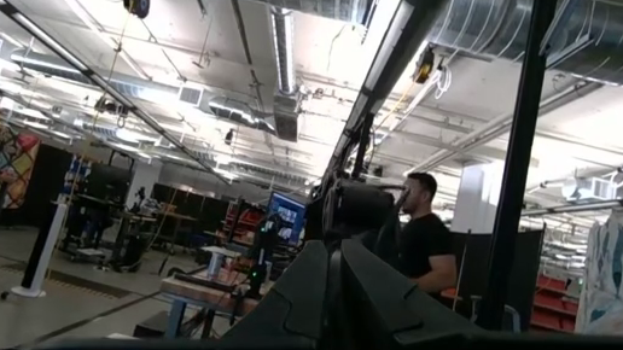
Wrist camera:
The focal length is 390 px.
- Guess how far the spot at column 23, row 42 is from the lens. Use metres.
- 4.479 metres
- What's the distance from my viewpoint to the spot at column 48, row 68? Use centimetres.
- 455.6 centimetres
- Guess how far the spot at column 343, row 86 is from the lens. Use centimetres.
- 418.8 centimetres
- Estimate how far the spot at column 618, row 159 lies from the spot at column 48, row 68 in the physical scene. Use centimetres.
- 630.7 centimetres
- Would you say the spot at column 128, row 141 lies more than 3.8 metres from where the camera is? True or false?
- True
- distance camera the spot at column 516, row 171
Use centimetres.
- 78.5 centimetres
